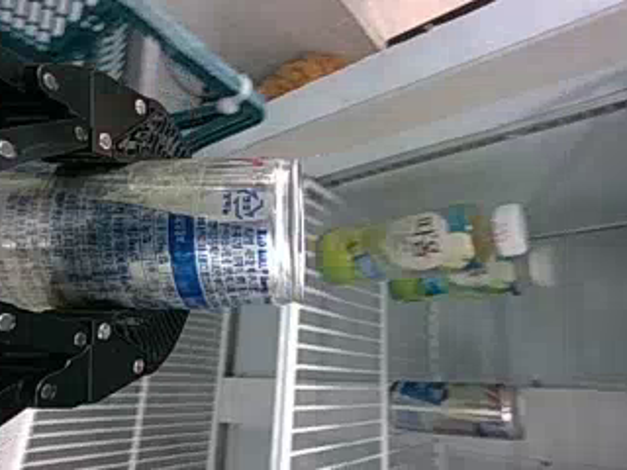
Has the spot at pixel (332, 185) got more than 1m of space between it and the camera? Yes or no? no
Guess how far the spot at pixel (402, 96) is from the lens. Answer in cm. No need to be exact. 29cm
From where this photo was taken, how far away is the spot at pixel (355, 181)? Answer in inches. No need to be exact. 16in
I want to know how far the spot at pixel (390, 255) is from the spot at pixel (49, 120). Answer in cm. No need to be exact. 27cm
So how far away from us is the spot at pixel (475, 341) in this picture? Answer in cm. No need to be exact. 59cm
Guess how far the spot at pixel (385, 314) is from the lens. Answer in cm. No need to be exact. 49cm
